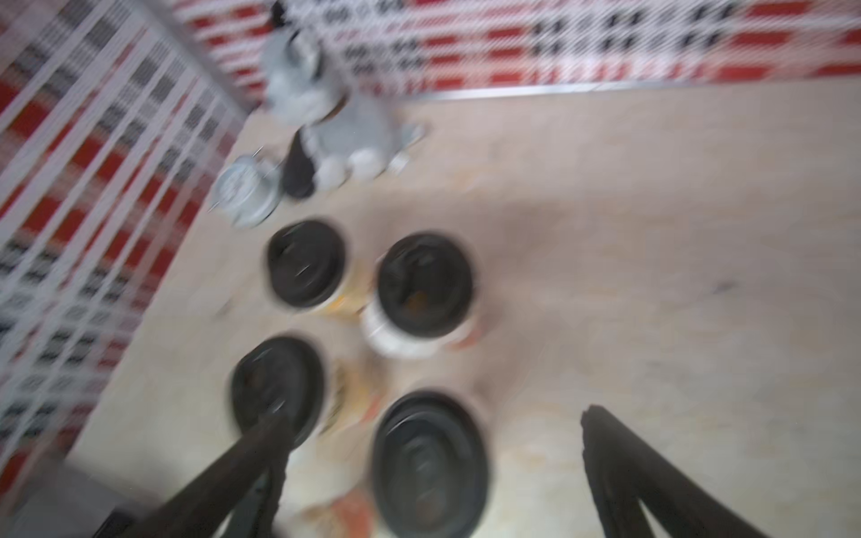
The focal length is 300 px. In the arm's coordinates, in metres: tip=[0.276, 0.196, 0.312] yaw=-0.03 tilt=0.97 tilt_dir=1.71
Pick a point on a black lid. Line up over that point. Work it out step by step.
Black lid: at (428, 464)
Where the gripper would land: (480, 437)
Offset right in the image ≈ -0.036 m
Offset up in the image ≈ -0.015 m
Image right, in the arm's axes = (cos(yaw), sin(yaw)) = (cos(-0.03), sin(-0.03)) = (1.000, -0.030)
Image up, in the arm's axes = (-sin(yaw), cos(yaw)) = (0.030, 1.000)
Move = offset right × image right + offset up × image up = -0.036 × (1.000, -0.030) + (-0.015) × (0.030, 1.000) = (-0.036, -0.014) m
Target = tip + move = (0.276, 0.196) + (-0.036, -0.014) = (0.240, 0.182) m
Distance to move = √((-0.036)² + (-0.014)²) = 0.039 m
Lined up to begin with (within 0.02 m)? 0.039 ≥ 0.02, so no
